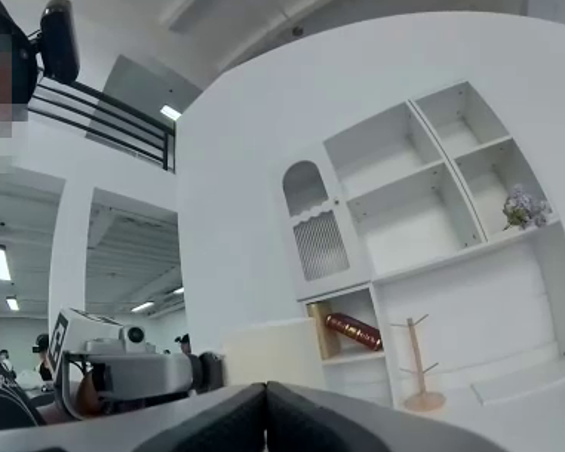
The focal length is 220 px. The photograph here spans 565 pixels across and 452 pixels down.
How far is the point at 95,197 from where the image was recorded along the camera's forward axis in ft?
4.866

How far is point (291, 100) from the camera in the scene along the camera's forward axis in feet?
4.993

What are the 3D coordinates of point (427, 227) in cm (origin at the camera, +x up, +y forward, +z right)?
(1.5, 88.6, 62.0)

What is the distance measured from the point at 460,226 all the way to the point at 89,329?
3.488 feet

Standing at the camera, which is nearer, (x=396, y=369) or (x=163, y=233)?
(x=396, y=369)

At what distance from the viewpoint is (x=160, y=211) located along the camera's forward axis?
1.909 m

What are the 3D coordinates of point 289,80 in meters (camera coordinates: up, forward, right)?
(1.084, 1.592, 0.065)

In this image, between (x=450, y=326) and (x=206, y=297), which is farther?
(x=206, y=297)

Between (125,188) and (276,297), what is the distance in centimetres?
150.3

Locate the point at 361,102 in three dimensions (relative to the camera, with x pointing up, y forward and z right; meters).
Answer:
(0.700, 1.207, 0.437)

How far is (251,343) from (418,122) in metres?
0.993

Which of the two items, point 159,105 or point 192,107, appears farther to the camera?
point 159,105

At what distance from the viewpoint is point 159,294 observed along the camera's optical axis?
4355 mm

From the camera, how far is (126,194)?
160.9cm

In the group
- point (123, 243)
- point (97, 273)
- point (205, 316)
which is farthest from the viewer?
point (97, 273)

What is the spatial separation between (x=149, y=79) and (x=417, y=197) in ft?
13.799

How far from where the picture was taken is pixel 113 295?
3.913 metres

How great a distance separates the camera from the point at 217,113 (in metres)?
2.028

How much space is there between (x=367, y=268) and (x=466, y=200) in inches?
15.91

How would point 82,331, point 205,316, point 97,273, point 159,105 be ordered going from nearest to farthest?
point 82,331 < point 205,316 < point 97,273 < point 159,105

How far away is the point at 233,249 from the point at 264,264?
0.286 metres

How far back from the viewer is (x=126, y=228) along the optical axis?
2.136 metres

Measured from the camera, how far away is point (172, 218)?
6.777 feet
